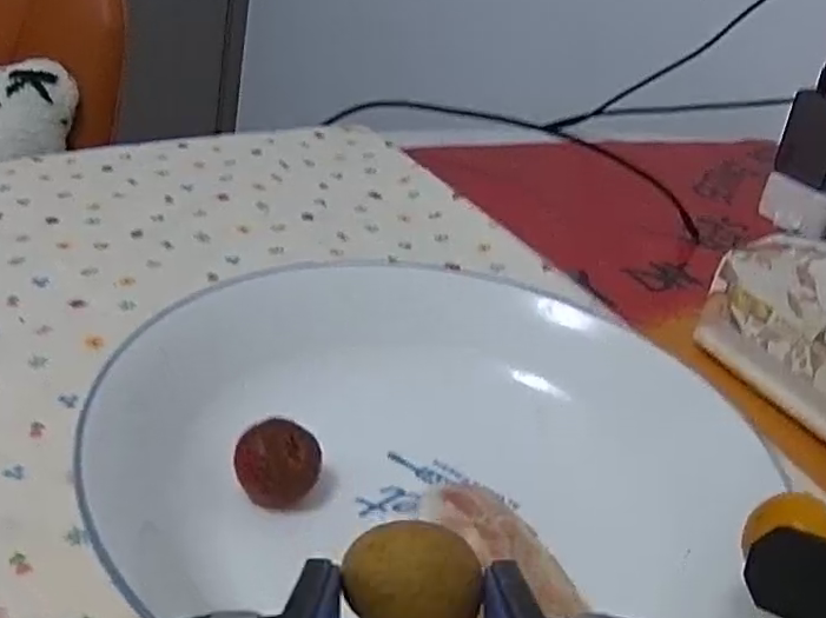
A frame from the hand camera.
In a selfie-style mirrored version of this photo, is the white plate at [544, 354] on the right side? Format: JSON Answer: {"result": "no"}
In pixel coordinates, is x of the dark red fruit at [276, 459] minus x of the peeled pink-orange segment negative or positive? Format: JSON Answer: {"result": "negative"}
Which wording, farther from or closer to, turns 'the peeled pink-orange segment is ___ the lens than the small yellow-brown fruit at [410, 587]' into an incorrect statement? Format: JSON Answer: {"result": "closer to"}
If the rule is 'grab the dark red fruit at [276, 459] unless it is closer to the camera than the small yellow-brown fruit at [410, 587]', should the dark red fruit at [276, 459] be grabbed? Format: JSON Answer: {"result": "yes"}
Would pushing the dark red fruit at [276, 459] to the right, as seen from the camera, move it toward the peeled pink-orange segment? Format: JSON Answer: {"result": "yes"}
Turned upside down by a half turn, would the image show the white plate at [544, 354] in its left half? Format: JSON Answer: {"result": "yes"}
